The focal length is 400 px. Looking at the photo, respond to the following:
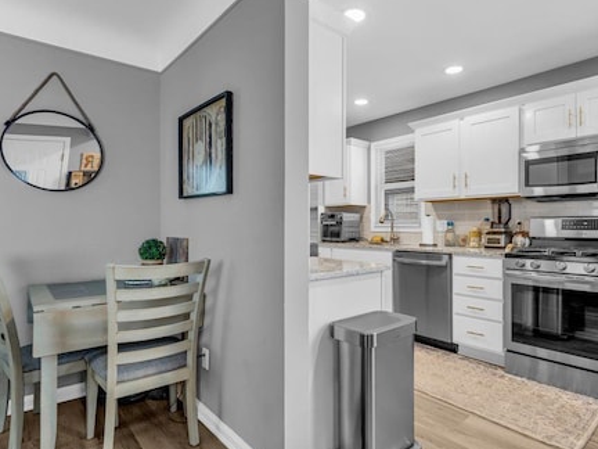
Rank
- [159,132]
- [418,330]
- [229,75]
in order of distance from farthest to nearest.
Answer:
[418,330] → [159,132] → [229,75]

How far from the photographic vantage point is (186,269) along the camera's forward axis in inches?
76.3

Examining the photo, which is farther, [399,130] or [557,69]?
[399,130]

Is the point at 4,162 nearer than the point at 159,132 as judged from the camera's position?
Yes

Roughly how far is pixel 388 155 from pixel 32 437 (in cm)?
411

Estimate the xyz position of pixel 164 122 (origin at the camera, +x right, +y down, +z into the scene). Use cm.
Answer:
(-98, -76, 308)

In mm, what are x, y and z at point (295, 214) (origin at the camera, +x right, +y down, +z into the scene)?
(-5, -46, 1753)

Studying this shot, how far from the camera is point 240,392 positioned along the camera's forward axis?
81.2 inches

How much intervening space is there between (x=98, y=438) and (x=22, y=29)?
2.46 m

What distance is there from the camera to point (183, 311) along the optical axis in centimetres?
200

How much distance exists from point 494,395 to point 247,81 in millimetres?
2522

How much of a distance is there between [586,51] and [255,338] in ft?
10.5

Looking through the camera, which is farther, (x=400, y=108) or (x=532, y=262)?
(x=400, y=108)

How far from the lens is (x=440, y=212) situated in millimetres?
4197

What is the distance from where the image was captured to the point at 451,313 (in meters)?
3.39

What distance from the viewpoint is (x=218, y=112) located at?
2259mm

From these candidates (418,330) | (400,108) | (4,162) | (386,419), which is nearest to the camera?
(386,419)

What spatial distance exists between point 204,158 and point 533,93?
2661mm

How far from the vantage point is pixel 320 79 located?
196 centimetres

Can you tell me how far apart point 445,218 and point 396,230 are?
0.73 meters

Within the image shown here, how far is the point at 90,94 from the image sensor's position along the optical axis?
289 centimetres

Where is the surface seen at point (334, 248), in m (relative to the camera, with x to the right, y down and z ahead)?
(0.44, 0.28, 4.69)

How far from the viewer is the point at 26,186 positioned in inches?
107
